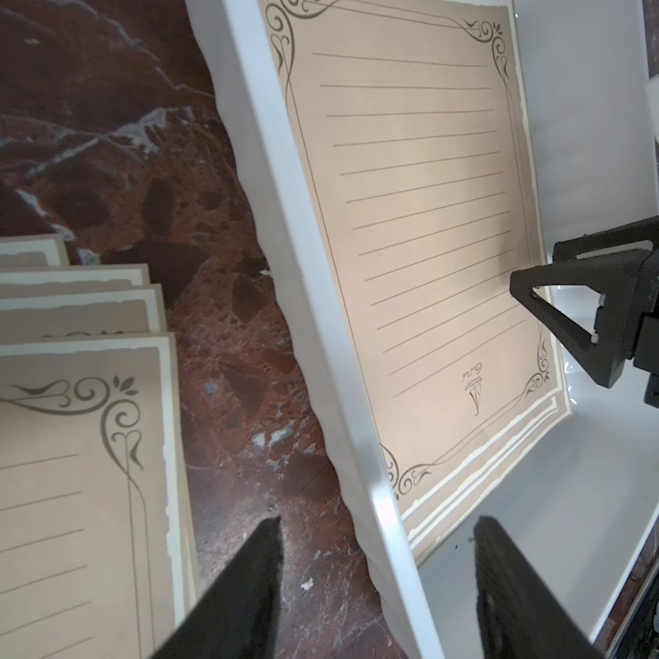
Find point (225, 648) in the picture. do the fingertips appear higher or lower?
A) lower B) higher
B
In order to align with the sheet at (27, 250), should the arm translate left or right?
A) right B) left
B
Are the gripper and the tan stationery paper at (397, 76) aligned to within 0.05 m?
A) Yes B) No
B
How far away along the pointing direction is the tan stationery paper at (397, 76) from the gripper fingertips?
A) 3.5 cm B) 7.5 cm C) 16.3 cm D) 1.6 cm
C
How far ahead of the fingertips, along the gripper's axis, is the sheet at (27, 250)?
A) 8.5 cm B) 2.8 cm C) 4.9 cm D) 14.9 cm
C
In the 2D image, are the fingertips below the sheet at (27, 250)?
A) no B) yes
B
